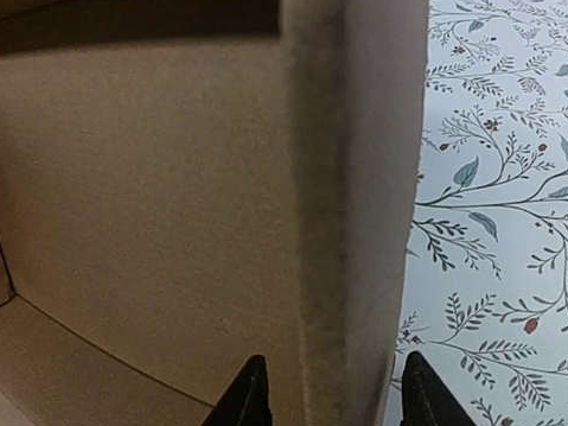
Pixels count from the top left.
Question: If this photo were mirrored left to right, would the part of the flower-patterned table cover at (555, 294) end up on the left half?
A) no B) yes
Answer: B

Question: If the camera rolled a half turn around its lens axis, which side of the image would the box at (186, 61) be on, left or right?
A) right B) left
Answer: A

